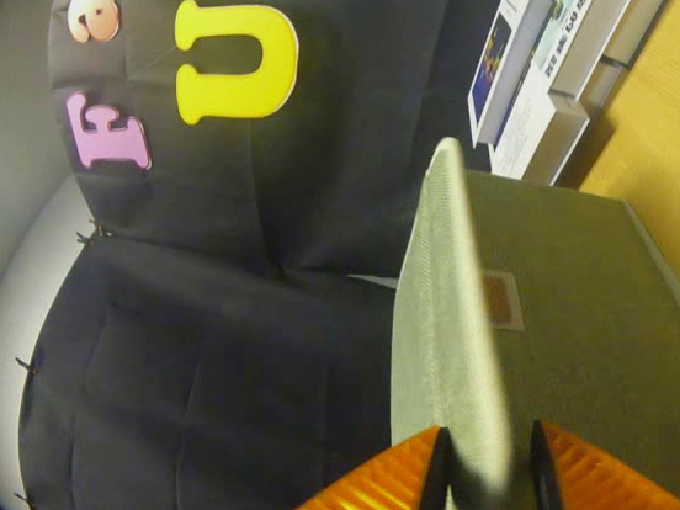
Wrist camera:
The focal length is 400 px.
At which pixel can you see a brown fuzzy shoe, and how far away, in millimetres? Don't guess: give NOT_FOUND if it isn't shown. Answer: NOT_FOUND
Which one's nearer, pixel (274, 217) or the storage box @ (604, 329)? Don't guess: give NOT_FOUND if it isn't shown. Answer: Of pixel (274, 217) and the storage box @ (604, 329), the one in front from the camera's view is the storage box @ (604, 329).
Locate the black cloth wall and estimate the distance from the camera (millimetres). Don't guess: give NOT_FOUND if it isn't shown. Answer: (283, 181), 838 mm
